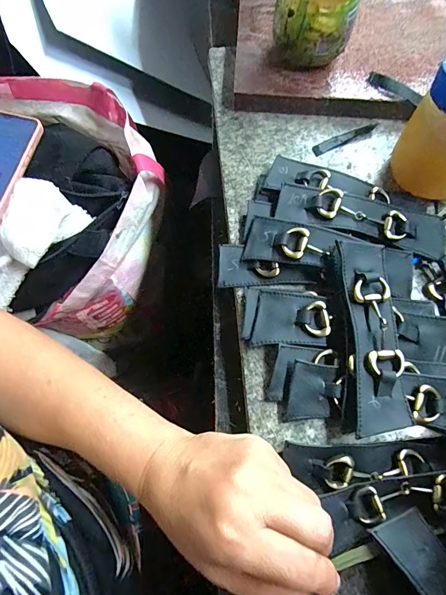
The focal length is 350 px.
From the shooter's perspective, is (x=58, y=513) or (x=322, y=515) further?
(x=58, y=513)

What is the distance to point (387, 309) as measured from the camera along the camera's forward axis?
0.253 metres

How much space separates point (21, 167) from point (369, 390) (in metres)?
0.406

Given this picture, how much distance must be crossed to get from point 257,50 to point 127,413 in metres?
0.360

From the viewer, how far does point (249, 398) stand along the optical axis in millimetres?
255

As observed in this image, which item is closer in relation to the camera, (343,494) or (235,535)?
(235,535)

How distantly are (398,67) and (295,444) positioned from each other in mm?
364

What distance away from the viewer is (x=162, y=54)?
933 mm

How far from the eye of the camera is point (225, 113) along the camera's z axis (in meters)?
0.350

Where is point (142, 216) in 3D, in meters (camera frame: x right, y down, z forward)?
(-0.093, -0.093, 0.408)

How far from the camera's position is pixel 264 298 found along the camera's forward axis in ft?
0.895

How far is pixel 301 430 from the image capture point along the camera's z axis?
0.810ft

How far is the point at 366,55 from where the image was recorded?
0.352 meters

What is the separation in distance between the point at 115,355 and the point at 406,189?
0.438m

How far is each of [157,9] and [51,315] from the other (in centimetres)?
85.8

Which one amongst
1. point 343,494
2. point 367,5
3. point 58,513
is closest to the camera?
point 343,494

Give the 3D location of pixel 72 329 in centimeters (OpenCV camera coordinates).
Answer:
(-18.9, 4.1, 44.4)

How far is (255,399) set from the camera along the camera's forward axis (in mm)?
254

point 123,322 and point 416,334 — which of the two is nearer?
point 416,334

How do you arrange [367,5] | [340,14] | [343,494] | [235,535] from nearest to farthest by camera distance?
[235,535]
[343,494]
[340,14]
[367,5]

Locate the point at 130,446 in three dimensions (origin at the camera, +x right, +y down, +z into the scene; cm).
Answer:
(-6.4, 10.2, 24.4)

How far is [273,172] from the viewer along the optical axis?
0.309 meters

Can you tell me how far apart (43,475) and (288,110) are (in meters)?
0.389
